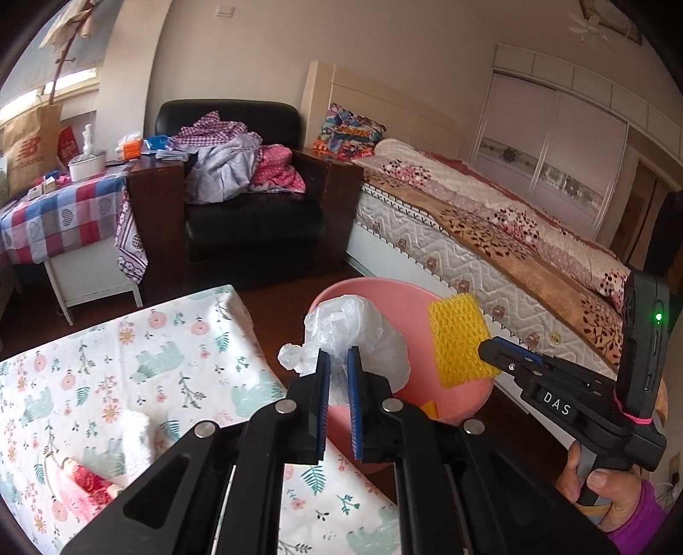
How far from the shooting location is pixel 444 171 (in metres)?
1.168

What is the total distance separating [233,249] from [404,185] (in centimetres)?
79.0

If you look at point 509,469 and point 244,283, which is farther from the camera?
point 244,283

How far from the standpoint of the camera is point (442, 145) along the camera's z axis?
2.112m

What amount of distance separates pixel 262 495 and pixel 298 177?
1226 millimetres

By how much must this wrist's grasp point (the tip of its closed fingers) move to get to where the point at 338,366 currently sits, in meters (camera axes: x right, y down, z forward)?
(-0.001, 0.004, 0.001)

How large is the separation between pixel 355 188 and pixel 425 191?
0.323m

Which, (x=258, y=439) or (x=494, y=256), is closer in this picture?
(x=258, y=439)

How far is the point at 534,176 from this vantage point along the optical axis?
6.829ft

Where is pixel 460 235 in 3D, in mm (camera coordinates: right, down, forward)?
(404, -185, 803)

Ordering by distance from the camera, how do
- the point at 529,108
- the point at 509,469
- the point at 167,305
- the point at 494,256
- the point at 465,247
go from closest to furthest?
the point at 509,469 → the point at 167,305 → the point at 494,256 → the point at 465,247 → the point at 529,108

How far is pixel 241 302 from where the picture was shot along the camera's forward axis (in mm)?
327

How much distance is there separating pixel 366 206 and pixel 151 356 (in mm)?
1061

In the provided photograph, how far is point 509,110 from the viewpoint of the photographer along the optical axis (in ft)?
6.654

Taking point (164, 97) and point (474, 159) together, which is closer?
point (164, 97)

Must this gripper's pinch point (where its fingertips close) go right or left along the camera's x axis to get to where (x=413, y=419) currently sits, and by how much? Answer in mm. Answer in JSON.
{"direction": "right", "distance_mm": 23}

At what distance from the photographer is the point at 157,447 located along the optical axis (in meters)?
0.154

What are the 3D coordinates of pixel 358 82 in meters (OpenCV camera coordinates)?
(0.121, -1.358, 1.319)

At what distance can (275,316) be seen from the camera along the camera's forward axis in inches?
39.32

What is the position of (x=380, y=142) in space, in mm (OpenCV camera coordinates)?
(246, -889, 1397)

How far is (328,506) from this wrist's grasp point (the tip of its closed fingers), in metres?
0.135

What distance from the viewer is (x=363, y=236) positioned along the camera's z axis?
1.199 metres

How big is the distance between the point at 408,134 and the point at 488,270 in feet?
5.157

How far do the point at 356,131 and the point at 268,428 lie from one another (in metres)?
1.628

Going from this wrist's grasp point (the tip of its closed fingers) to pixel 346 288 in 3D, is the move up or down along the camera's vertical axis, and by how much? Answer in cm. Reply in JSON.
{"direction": "up", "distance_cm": 3.7}

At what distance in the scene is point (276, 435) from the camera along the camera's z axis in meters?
0.064

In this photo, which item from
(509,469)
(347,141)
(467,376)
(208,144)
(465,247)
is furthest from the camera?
(347,141)
